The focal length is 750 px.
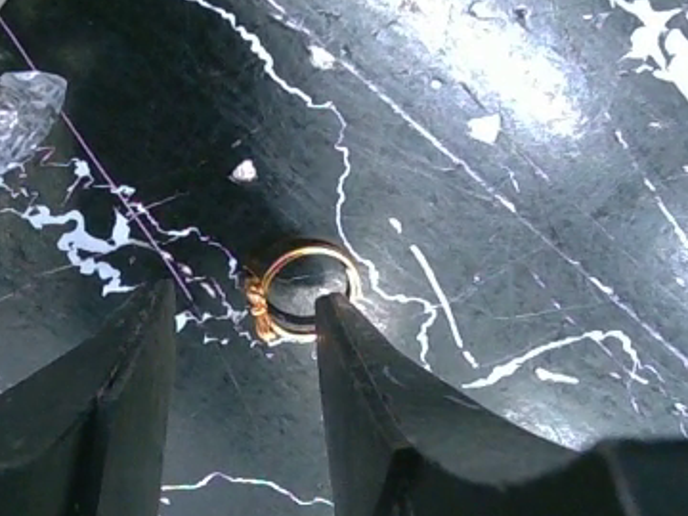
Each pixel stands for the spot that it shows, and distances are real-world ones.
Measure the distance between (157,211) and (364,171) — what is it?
4.2cm

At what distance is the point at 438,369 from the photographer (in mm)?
176

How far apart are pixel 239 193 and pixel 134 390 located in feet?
0.192

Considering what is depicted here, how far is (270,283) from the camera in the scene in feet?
0.522

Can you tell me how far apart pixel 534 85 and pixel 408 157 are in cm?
2.8

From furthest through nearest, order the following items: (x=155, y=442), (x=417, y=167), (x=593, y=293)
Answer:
(x=593, y=293)
(x=417, y=167)
(x=155, y=442)

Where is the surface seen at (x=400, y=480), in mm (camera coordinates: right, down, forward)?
(5, 21, 73)

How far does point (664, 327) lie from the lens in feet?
0.595

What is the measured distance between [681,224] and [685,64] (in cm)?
3.6

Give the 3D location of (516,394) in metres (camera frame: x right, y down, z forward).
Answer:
(0.040, 0.032, 0.183)

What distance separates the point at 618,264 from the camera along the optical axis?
0.563ft

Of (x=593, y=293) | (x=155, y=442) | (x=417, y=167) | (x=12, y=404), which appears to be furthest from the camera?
(x=593, y=293)

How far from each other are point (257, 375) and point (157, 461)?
42 mm

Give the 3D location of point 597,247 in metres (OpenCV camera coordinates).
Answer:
(0.054, -0.003, 0.169)

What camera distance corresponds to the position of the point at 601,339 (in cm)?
18.0

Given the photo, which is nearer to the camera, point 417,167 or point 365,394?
point 365,394

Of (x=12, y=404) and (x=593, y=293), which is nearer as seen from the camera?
(x=12, y=404)

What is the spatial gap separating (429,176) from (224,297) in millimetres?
50

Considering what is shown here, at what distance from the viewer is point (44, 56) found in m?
0.130

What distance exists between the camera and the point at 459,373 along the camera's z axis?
0.582 feet

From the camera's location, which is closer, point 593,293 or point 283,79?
point 283,79

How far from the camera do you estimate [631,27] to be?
14.8 centimetres

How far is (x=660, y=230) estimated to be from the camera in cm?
16.9
